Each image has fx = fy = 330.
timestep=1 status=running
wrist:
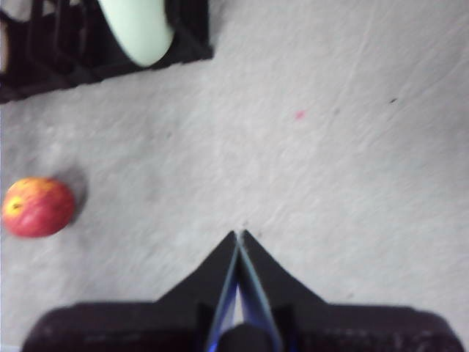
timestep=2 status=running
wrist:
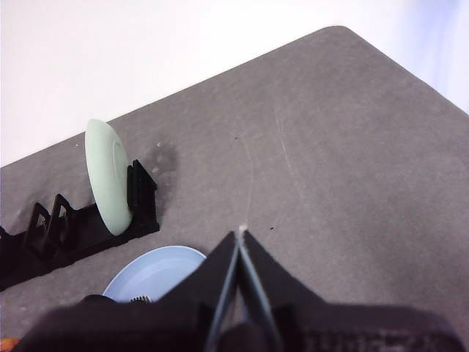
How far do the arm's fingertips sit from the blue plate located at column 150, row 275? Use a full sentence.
Measured from the fingertips, the blue plate located at column 150, row 275 is 44 centimetres away.
